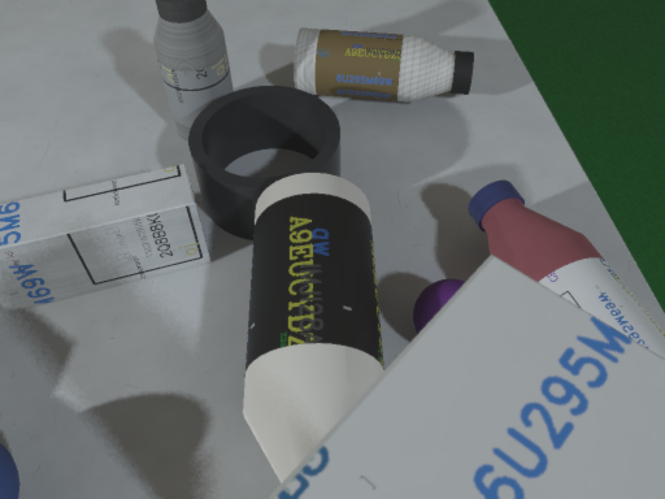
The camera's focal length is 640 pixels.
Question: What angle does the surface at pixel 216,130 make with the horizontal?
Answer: ~90°

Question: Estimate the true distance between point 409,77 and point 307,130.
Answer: ~8 cm

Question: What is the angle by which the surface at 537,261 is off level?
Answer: ~32°

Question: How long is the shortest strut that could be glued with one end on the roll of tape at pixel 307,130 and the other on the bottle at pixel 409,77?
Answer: ~4 cm

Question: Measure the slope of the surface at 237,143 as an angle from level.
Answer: ~90°

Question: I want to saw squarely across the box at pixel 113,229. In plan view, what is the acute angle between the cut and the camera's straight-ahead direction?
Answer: ~18°

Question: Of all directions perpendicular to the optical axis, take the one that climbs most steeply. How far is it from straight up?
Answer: ~52°

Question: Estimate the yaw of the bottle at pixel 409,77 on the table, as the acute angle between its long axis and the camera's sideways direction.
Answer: ~8°

